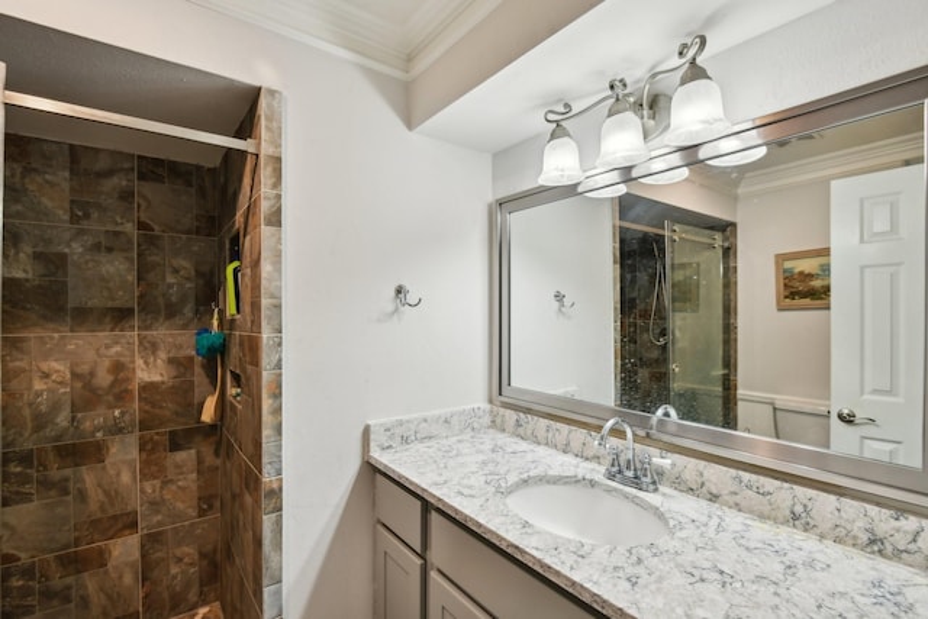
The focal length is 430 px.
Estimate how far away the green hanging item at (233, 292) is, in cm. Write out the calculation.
Endpoints: (233, 260), (231, 317)
Physical size ≈ 22.3 cm
Size in pixels = √((233 − 231)² + (317 − 260)²) = 57 px
Depth = focal length × physical size / size in pixels = 430 × 22.3 / 57 = 168.2 cm
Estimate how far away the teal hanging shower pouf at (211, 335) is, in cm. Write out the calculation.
Endpoints: (213, 308), (213, 357)
Physical size ≈ 22.1 cm
Size in pixels = 357 − 308 = 49 px
Depth = focal length × physical size / size in pixels = 430 × 22.1 / 49 = 193.9 cm
